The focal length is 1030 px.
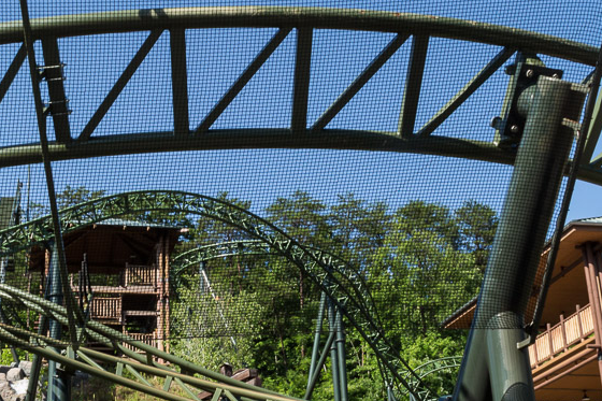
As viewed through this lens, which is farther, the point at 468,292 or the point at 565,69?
the point at 468,292

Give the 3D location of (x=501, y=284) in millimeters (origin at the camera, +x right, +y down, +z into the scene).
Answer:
(1140, 482, 6008)

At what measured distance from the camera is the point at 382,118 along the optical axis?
631 cm

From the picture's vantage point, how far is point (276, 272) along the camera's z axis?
17.6 metres

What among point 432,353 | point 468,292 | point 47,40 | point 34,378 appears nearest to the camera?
point 47,40

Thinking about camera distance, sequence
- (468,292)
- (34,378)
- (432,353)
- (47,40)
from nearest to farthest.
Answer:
(47,40) → (468,292) → (34,378) → (432,353)

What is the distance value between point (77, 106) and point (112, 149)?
33cm

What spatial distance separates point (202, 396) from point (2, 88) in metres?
25.9

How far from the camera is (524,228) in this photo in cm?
597

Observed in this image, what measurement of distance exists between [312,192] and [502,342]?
163cm

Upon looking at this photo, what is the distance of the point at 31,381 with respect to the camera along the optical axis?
40.4 ft

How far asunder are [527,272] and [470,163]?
2.82ft

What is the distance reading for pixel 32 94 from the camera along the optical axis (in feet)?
18.6

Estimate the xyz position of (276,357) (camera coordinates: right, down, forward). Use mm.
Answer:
(-758, 4815, 31462)

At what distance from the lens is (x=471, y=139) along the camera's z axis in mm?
6457

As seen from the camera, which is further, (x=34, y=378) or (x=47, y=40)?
(x=34, y=378)

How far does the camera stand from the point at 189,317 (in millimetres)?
23940

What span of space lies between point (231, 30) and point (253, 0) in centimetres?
22

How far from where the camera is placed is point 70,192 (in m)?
8.50

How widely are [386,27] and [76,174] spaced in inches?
81.3

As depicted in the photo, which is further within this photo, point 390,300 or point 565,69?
point 390,300

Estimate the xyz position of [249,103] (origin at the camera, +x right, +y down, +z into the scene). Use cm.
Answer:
(-31, -58, 617)

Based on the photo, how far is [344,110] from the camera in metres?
6.24
